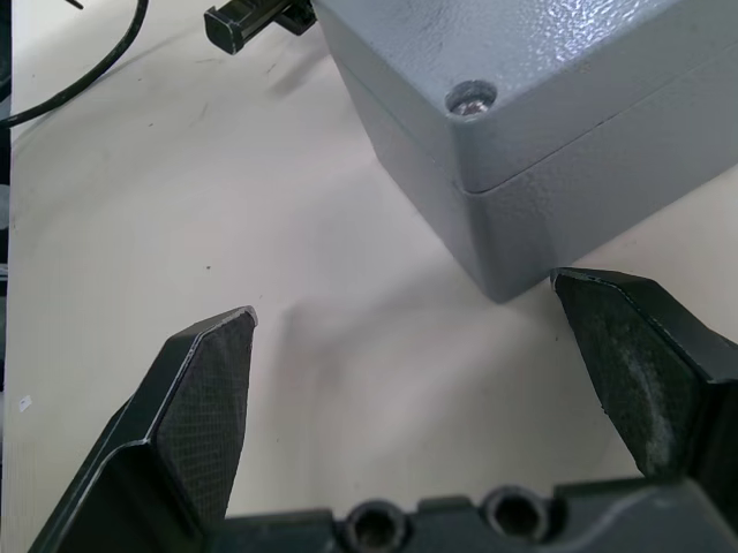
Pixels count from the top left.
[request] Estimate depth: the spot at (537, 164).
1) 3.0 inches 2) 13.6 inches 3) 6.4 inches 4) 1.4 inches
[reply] 1
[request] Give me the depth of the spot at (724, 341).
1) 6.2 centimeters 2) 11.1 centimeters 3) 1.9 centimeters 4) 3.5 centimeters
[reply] 1
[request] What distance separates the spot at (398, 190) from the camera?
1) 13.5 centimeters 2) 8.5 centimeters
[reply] 1
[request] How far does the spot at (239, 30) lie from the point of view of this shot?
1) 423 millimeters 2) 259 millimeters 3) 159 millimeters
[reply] 3
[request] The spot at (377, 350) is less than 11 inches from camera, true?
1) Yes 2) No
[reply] 1
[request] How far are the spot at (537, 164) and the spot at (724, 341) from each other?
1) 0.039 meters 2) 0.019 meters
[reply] 1
